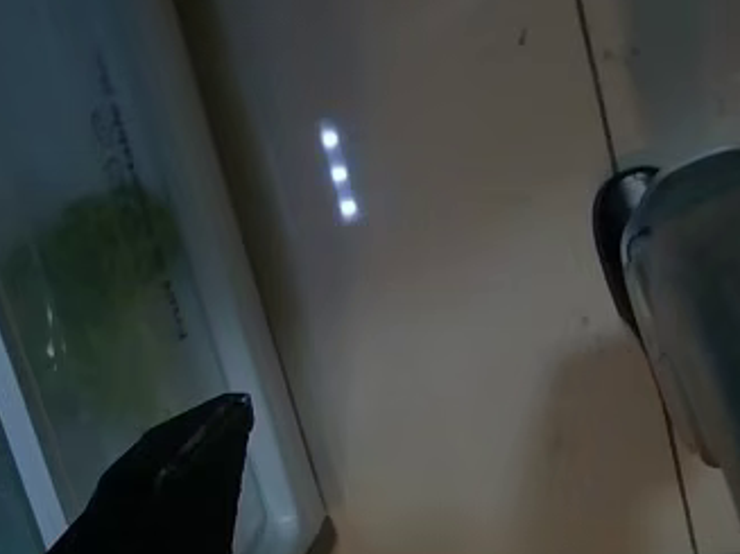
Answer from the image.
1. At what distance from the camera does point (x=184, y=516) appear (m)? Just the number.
0.091
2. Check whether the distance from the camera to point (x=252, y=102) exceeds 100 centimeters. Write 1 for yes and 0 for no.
0
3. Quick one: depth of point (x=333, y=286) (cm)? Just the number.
61.9
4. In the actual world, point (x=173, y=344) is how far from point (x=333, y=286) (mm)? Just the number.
153
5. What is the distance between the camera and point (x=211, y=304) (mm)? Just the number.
548
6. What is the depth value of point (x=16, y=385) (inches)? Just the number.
12.9
